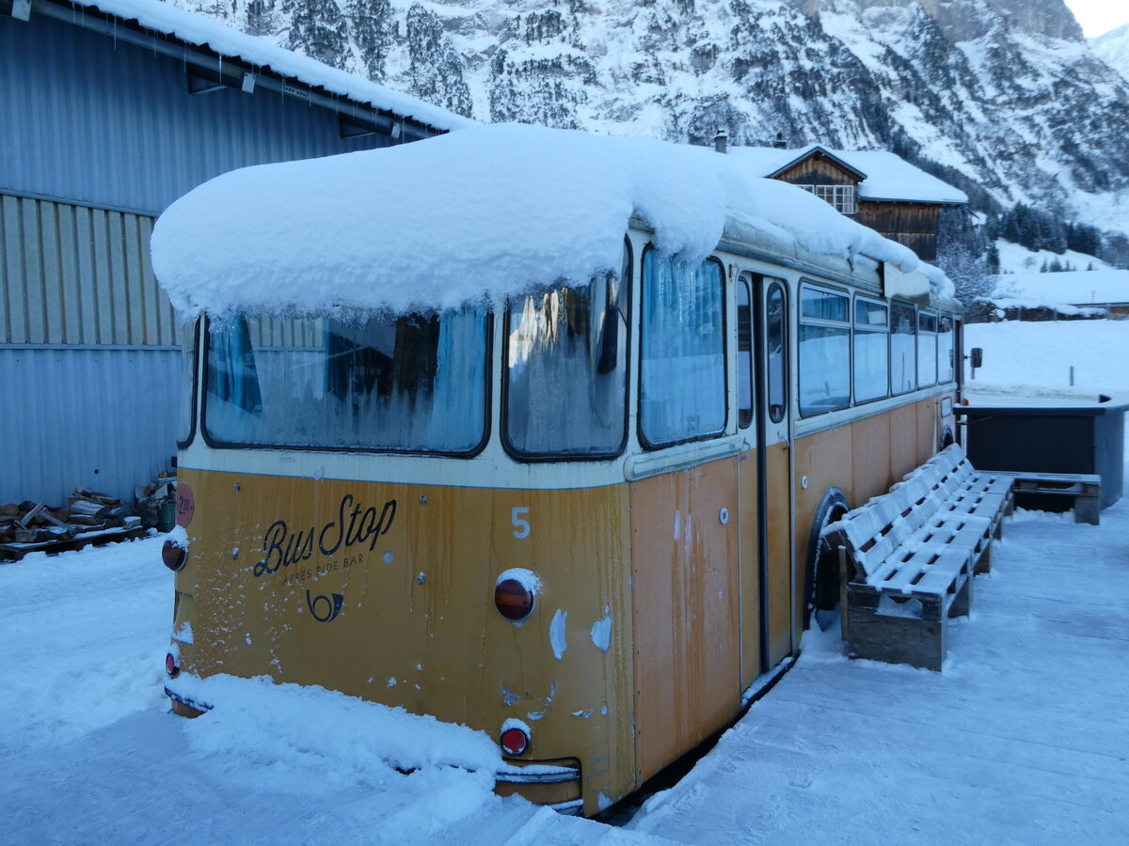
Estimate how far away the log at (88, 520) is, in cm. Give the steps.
Opposite edges: (67, 519), (104, 523)
Actual span ≈ 36.3 cm
Span in the image = √((104 − 67)² + (523 − 519)²) = 37 px
Focal length ≈ 890 px
Depth = focal length × actual span / span in the image = 890 × 36.3 / 37 = 873.2 cm
